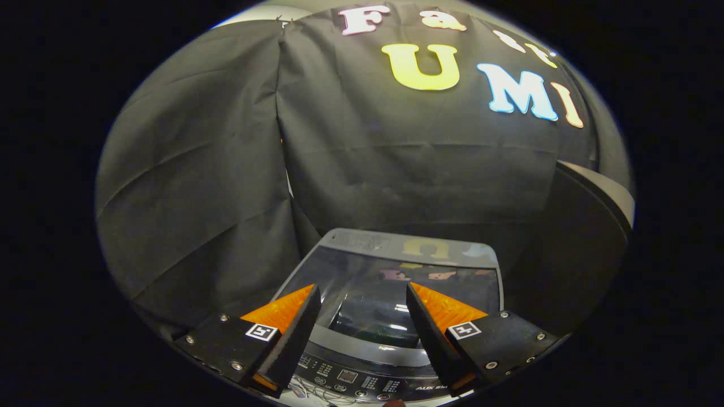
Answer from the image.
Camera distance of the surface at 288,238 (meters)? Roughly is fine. 0.67
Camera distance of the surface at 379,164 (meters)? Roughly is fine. 0.54
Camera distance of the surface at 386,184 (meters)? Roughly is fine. 0.56
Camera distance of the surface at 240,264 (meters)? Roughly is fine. 0.53
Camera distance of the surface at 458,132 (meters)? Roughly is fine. 0.46
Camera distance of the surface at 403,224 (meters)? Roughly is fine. 0.61
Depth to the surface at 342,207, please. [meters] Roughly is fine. 0.60
